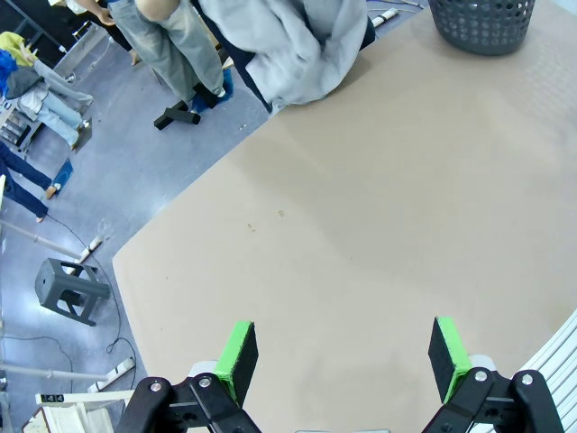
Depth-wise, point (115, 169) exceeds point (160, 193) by 35.0 cm.
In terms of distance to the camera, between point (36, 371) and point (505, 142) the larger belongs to point (36, 371).
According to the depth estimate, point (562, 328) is 29.6 cm from the camera.
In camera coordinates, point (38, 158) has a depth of 332.7 cm.
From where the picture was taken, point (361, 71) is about 56.1 cm away.
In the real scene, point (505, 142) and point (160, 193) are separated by 194.6 cm, point to point.
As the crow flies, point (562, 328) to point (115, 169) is 272.4 cm.
